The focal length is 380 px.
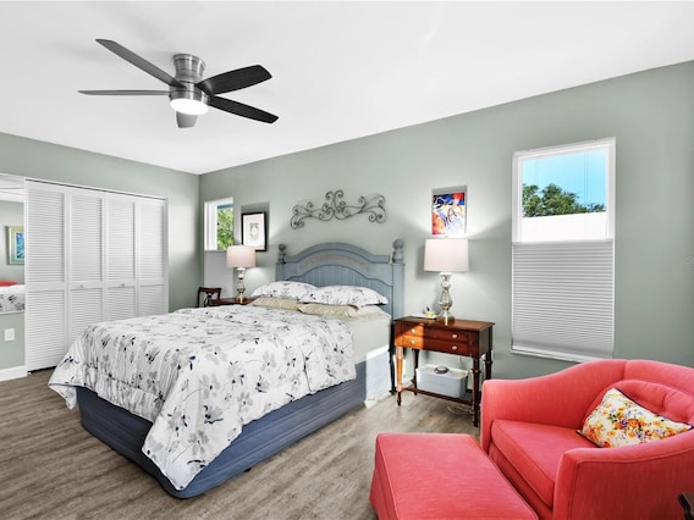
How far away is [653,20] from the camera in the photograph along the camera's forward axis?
219 centimetres

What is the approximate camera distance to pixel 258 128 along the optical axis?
12.8ft

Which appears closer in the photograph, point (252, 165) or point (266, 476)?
point (266, 476)

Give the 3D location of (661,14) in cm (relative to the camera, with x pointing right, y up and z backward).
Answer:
(176, 138, -214)

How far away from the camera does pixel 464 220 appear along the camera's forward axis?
3.53 m

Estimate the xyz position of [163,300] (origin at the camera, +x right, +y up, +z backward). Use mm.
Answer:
(-2751, -611, -5562)

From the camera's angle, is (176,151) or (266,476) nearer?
(266,476)

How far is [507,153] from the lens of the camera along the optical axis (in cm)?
331

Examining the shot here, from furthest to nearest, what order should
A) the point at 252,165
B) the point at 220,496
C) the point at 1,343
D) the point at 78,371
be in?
the point at 252,165 > the point at 1,343 > the point at 78,371 > the point at 220,496

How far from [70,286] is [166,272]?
1257 millimetres

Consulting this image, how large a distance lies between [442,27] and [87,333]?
3276 mm

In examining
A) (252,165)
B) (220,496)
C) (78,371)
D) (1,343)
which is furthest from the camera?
(252,165)

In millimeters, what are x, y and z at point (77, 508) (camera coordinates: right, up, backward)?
(-1421, -1310, -1954)

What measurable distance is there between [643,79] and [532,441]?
8.79 feet

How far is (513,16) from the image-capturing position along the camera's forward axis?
7.04 feet

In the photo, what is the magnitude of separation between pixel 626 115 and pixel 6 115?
5342 mm

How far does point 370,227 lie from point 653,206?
2.39 metres

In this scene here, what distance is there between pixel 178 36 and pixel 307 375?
2.35 m

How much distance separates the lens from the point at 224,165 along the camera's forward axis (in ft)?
17.8

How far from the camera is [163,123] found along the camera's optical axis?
377cm

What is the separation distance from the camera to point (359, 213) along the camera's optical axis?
4226 mm

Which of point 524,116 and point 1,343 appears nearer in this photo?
point 524,116

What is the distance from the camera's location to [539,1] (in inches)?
80.2
